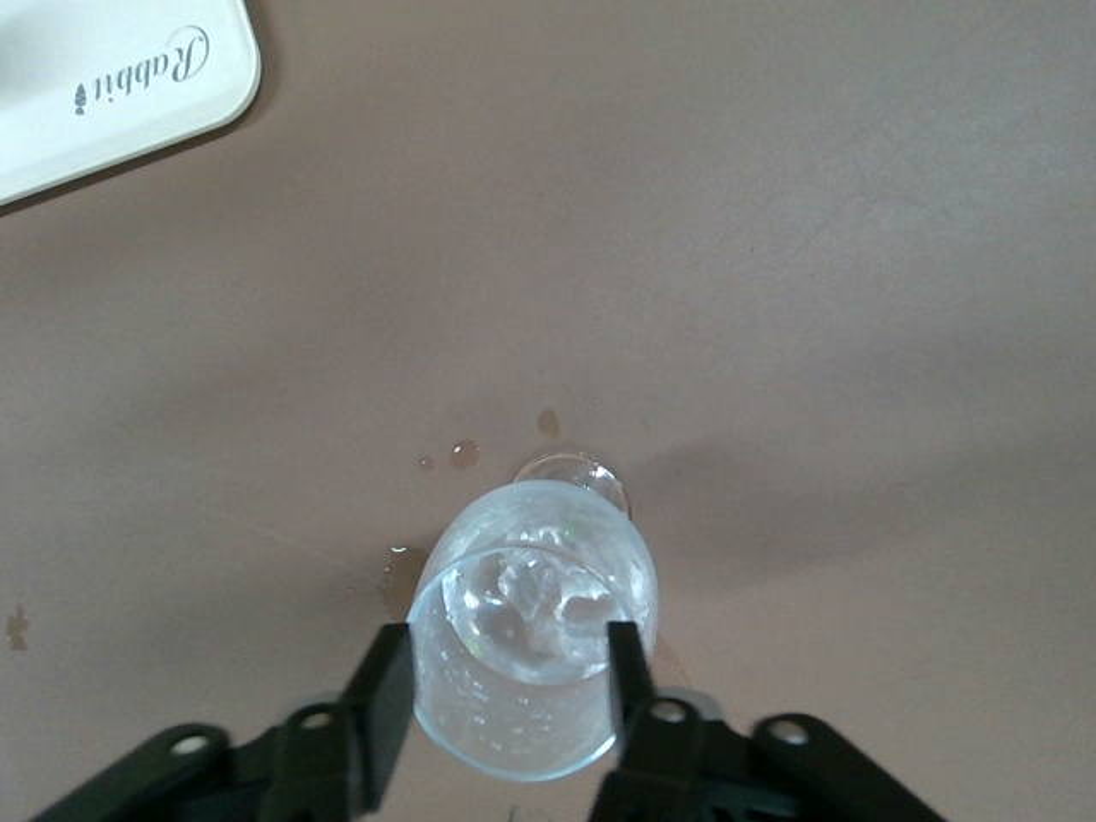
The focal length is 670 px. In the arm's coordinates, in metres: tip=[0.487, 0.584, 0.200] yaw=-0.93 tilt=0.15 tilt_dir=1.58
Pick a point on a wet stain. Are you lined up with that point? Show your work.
Wet stain: pixel (405, 565)
Going straight down, the gripper lands at: (534, 596)
Gap right in the picture ~ -0.096 m
Gap up in the picture ~ -0.033 m, after correcting for the viewing angle (in raw pixels, the point is above the landing spot)
Picture right, in the arm's axes = (cos(yaw), sin(yaw)) = (cos(-0.93), sin(-0.93)) = (0.598, -0.802)
Picture up, in the arm's axes = (-sin(yaw), cos(yaw)) = (0.802, 0.598)
Move = gap right * picture right + gap up * picture up = -0.096 * (0.598, -0.802) + (-0.033) * (0.802, 0.598) = (-0.084, 0.057) m
Goal = tip + move = (0.487, 0.584) + (-0.084, 0.057) = (0.403, 0.641) m
Length of the move = sqrt((-0.084)**2 + 0.057**2) = 0.102 m
Lined up (within 0.02 m)? 0.102 >= 0.02, so no
